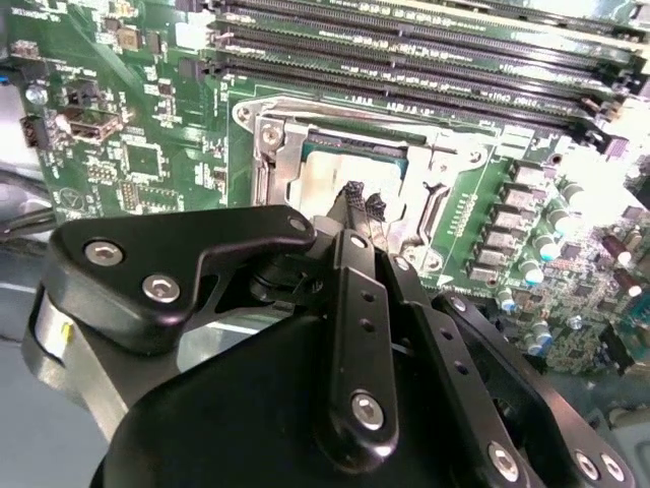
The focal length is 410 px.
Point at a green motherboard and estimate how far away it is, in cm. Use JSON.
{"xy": [166, 106], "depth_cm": 16.3}
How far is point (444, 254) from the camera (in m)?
0.191
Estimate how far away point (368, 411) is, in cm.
6.2
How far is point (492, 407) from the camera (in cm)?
7.6
